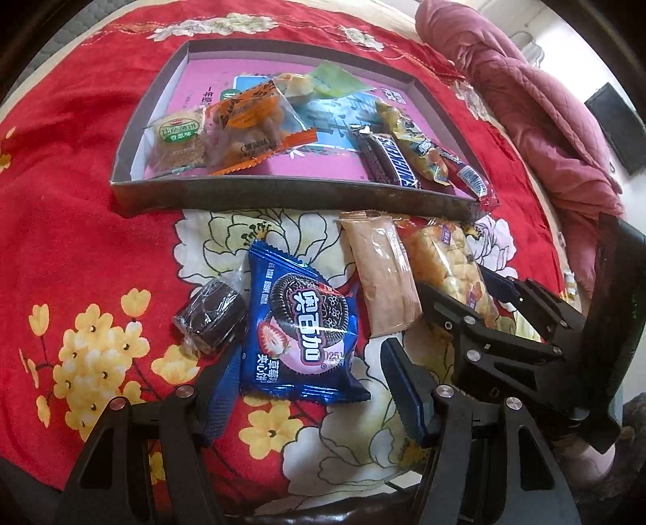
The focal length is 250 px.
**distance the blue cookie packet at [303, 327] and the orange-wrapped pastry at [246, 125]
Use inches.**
4.4 inches.

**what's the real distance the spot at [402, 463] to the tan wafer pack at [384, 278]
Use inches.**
4.7 inches.

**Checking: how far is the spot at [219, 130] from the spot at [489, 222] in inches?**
10.2 inches.

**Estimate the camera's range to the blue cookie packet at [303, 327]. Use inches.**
4.3 inches.

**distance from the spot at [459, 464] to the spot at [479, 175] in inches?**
8.5 inches.

